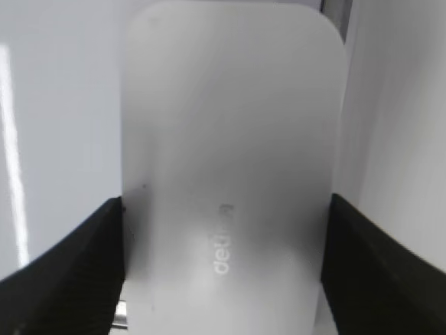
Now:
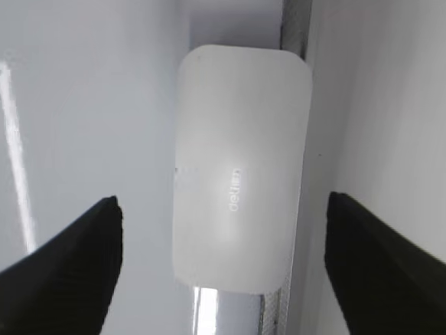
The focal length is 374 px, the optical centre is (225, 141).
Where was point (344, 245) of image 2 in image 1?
on the gripper
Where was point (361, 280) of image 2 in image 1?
on the gripper
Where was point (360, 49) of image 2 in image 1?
out of view
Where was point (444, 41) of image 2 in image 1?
out of view
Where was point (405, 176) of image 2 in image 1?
out of view
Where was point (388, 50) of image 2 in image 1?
out of view
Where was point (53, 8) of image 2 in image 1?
out of view
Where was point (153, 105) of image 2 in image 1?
out of view
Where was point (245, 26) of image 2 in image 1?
out of view
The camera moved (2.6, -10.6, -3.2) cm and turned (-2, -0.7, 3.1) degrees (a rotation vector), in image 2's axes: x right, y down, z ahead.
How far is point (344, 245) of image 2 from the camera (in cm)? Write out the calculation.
In image 1: it moves with the camera, so can't triangulate
Depth by eye ≈ 10.4 cm
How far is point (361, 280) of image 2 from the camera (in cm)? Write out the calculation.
In image 1: it moves with the camera, so can't triangulate
Depth by eye ≈ 9.5 cm
